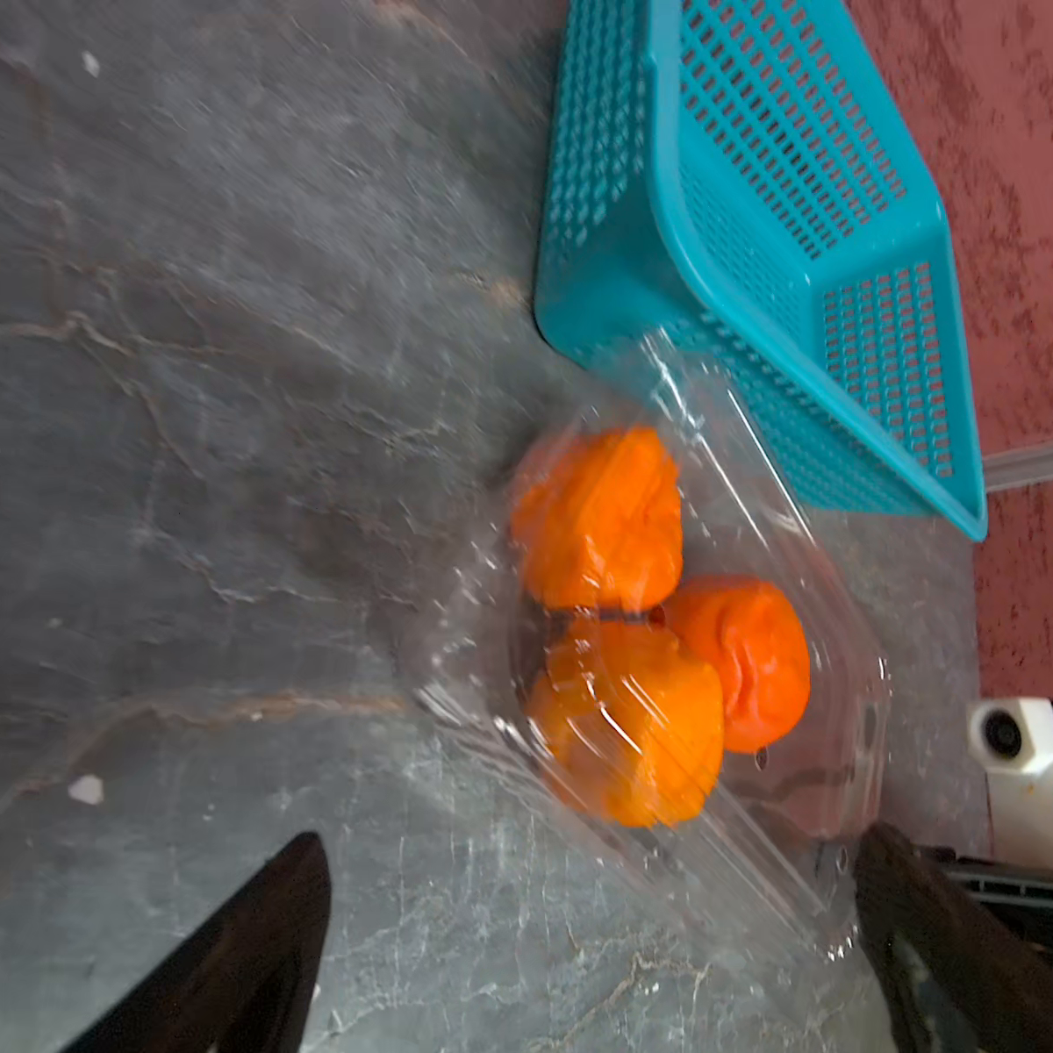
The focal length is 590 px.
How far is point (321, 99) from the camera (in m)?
0.214
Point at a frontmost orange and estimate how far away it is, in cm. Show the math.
Pixel: (627, 699)
Endpoints: (526, 712), (723, 735)
Span in pixels = √((723 − 526)² + (735 − 712)²) = 198 px
Real span ≈ 7.1 cm
Distance = focal length × real span / span in pixels = 590 × 7.1 / 198 = 21.2 cm
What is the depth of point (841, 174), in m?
0.427
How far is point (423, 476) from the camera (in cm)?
21.9
